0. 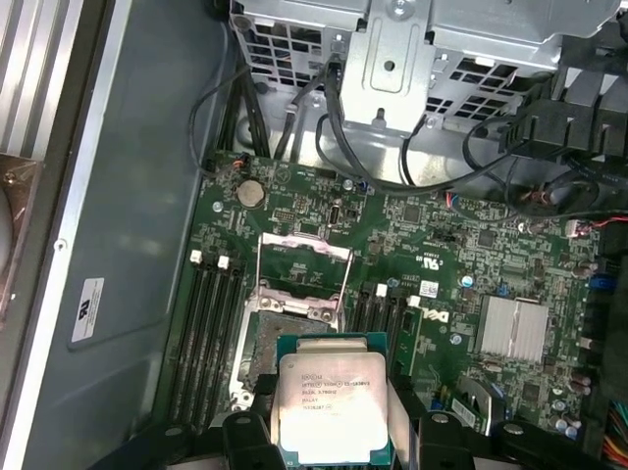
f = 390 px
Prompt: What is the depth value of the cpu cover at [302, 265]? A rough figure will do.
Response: 0.29 m

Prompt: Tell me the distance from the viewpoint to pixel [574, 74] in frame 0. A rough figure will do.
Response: 0.22 m

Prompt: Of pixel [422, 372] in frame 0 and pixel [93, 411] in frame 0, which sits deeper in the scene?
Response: pixel [422, 372] in frame 0

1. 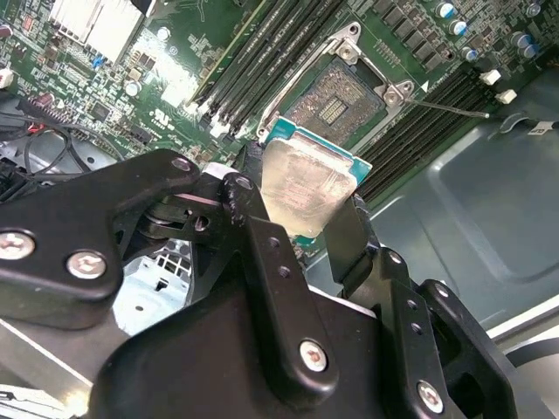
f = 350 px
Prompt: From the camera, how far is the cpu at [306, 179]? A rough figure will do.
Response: 0.14 m

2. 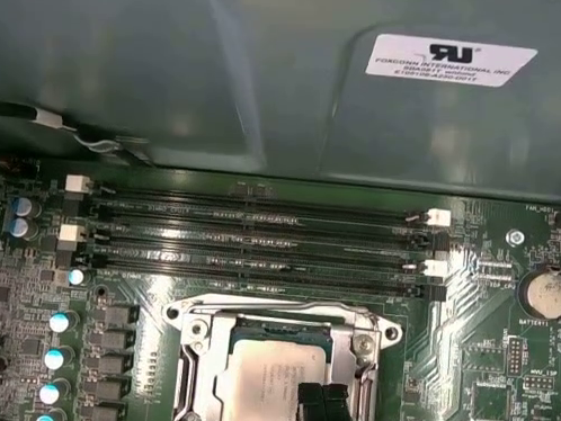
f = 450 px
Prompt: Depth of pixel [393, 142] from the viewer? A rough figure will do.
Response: 0.14 m

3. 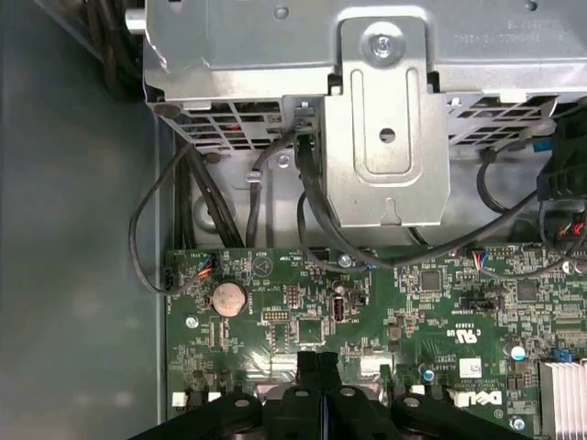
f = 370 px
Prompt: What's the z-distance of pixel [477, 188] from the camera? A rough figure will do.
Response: 0.21 m

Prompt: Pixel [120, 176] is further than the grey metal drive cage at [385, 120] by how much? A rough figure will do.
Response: 0.03 m

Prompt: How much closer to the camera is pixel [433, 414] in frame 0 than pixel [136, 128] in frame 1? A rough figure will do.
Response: 0.15 m

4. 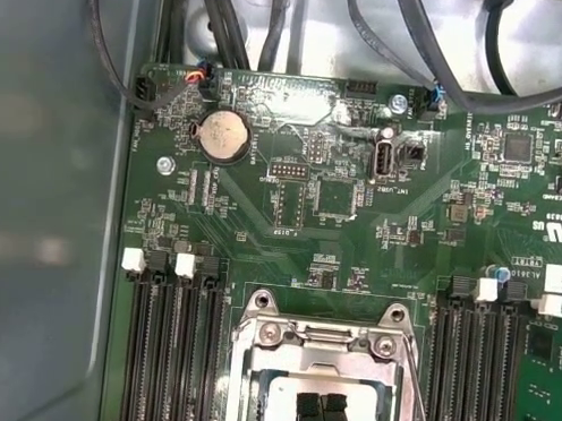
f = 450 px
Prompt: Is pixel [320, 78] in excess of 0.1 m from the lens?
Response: yes

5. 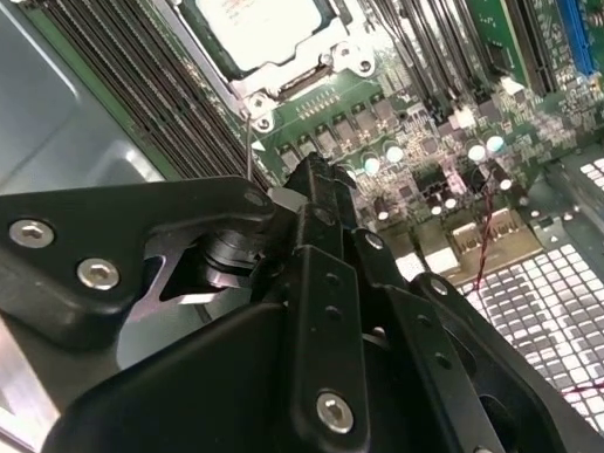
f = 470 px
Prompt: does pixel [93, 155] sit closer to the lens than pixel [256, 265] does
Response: no

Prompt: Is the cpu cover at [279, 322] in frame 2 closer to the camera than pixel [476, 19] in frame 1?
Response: yes

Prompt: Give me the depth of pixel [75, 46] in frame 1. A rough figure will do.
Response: 0.23 m

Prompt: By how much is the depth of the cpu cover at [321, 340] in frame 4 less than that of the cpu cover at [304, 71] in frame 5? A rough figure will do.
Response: 0.03 m

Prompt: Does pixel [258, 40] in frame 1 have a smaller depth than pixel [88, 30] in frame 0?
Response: no

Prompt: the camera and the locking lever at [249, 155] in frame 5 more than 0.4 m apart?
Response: no

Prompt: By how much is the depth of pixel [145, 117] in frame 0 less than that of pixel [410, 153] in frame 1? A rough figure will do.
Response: 0.08 m

